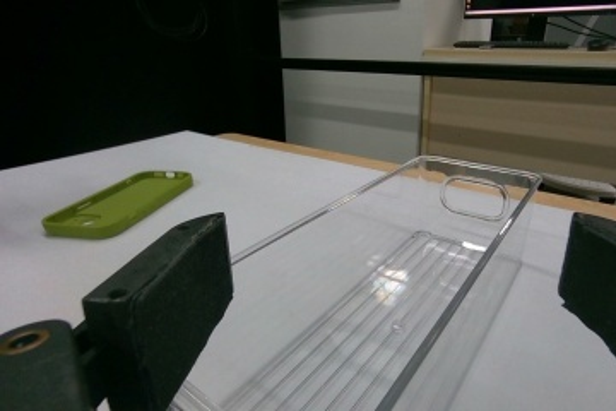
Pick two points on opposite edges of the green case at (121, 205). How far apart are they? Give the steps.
Physical span ≈ 15.5 cm
Opposite edges: (58, 236), (189, 173)
Apparent span = √((189 − 58)² + (236 − 173)²) = 145 px
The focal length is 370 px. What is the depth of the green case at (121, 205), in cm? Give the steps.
Depth = focal length × physical span ÷ apparent span = 370 × 15.5 ÷ 145 = 39.6 cm
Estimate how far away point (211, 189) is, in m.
0.451
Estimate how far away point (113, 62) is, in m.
1.313
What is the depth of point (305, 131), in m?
1.914
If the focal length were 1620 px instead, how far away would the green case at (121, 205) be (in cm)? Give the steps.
Depth = focal length × physical span ÷ apparent span = 1620 × 15.5 ÷ 145 = 173.2 cm
